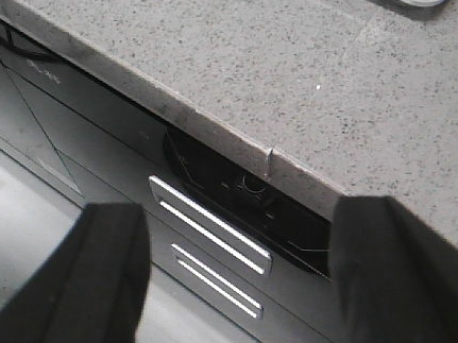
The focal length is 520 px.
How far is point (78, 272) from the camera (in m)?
0.096
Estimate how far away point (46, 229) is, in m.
1.299
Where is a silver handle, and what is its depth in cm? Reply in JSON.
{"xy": [180, 204], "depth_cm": 63.2}
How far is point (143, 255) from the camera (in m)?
0.115
